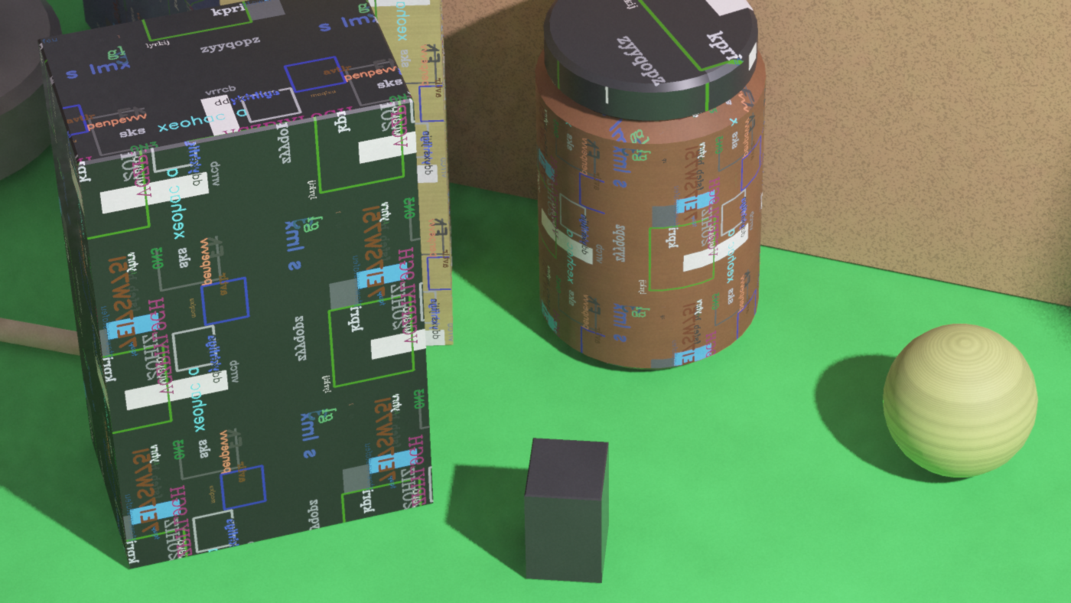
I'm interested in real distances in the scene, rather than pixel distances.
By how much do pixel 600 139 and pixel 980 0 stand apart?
132mm

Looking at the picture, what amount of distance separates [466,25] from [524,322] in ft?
0.34

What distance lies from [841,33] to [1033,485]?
16.1cm

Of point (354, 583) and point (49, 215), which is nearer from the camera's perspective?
point (354, 583)

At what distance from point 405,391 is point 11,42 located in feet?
0.84

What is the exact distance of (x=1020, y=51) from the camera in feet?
3.70

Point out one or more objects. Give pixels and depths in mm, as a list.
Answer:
- ball [960,400]: 1092 mm
- box [243,270]: 1035 mm

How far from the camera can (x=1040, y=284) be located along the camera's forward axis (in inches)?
46.64

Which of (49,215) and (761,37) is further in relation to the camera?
(49,215)

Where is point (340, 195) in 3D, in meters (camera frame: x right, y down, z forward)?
(-0.057, -0.031, 1.028)

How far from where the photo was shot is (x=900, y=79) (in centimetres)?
114.9

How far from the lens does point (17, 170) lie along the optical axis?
4.096 ft

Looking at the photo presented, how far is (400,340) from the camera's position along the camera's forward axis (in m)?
1.07

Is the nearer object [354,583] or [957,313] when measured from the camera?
[354,583]

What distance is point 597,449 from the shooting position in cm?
108.4

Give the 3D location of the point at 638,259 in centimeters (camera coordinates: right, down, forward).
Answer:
(3.3, -1.4, 112.9)

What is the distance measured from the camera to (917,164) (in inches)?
46.04

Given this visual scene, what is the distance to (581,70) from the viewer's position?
109.5 centimetres
